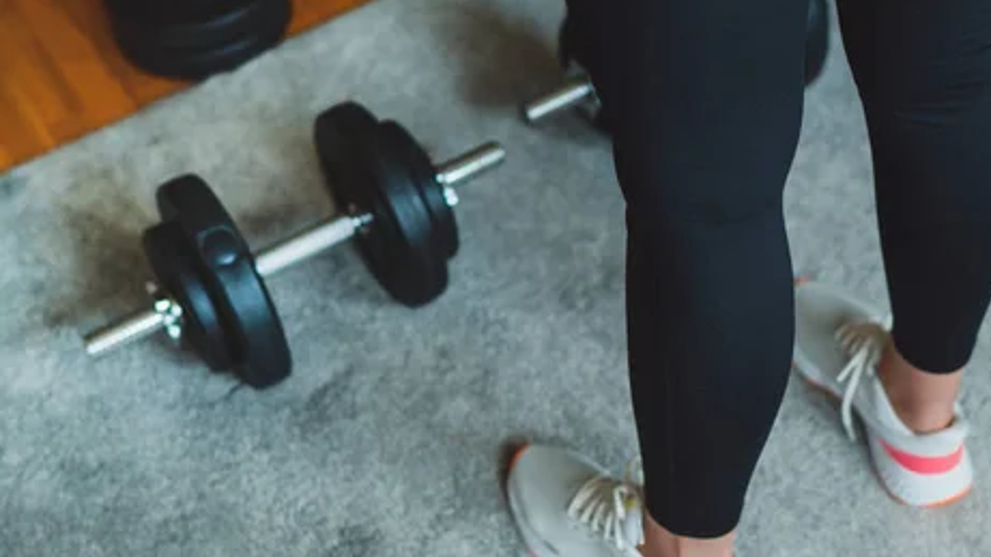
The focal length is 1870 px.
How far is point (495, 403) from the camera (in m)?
1.565
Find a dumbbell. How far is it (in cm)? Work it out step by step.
Position in the image: (235, 278)
Edge pixels: (84, 343), (501, 149)
Apparent span = √((501 - 84)² + (343 - 149)²) = 460 px
Actual span ≈ 37.4 cm
Distance from the camera = focal length · actual span / apparent span = 1870 · 37.4 / 460 = 152.0 cm
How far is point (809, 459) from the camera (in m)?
1.522
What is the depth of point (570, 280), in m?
1.647
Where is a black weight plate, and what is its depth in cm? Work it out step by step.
Position in the image: (228, 280)
Edge pixels: (179, 177), (278, 381)
Apparent span = √((278 - 179)² + (381 - 177)²) = 227 px
Actual span ≈ 17.9 cm
Distance from the camera = focal length · actual span / apparent span = 1870 · 17.9 / 227 = 147.5 cm
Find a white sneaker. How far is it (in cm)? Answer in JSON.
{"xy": [609, 553], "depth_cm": 140.0}
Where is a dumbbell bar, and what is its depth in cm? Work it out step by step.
Position in the image: (282, 259)
Edge pixels: (89, 349), (501, 151)
Apparent span = √((501 - 89)² + (349 - 151)²) = 457 px
Actual span ≈ 38.0 cm
Distance from the camera = focal length · actual span / apparent span = 1870 · 38.0 / 457 = 155.5 cm
